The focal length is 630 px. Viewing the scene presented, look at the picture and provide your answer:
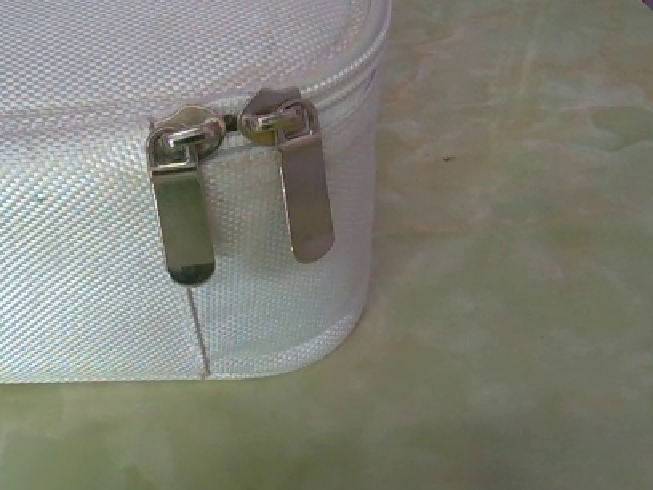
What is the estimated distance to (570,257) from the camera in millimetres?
220

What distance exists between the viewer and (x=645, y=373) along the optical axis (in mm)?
187

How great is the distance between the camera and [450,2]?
0.35 metres

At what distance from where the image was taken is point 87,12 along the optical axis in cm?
14.4

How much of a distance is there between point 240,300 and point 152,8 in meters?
0.07

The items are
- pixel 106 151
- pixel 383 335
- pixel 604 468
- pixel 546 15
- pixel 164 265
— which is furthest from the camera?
pixel 546 15

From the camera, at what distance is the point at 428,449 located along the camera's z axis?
0.17 meters

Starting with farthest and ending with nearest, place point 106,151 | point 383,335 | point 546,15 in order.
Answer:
1. point 546,15
2. point 383,335
3. point 106,151

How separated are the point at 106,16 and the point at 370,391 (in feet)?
0.40

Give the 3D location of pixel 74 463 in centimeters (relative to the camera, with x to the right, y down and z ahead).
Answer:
(-7.0, 6.0, 16.3)

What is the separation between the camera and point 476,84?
29.7 cm

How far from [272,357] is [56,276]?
0.211 feet

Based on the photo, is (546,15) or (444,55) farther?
(546,15)

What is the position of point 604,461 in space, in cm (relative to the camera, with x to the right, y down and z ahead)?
(7.3, 5.7, 16.7)

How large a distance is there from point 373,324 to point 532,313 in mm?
50

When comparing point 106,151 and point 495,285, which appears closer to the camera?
point 106,151

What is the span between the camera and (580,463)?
167mm

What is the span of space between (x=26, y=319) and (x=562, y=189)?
19.3 centimetres

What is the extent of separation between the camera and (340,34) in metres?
0.14

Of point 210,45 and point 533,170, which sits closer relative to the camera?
point 210,45

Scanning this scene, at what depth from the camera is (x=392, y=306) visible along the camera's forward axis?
20.4 cm

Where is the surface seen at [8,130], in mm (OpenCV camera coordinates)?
(-63, -23, 120)

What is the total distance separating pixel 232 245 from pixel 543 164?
15.8 centimetres
